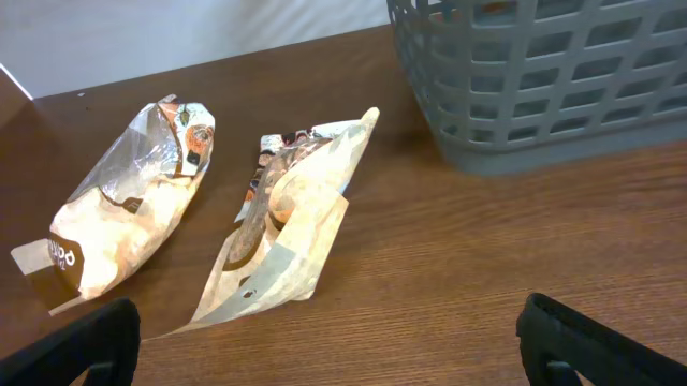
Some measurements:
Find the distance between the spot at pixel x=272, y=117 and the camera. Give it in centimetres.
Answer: Roughly 42.6 centimeters
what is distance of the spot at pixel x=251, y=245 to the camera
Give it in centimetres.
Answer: Roughly 24.1 centimeters
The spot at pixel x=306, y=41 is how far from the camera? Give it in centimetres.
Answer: Roughly 57.0 centimeters
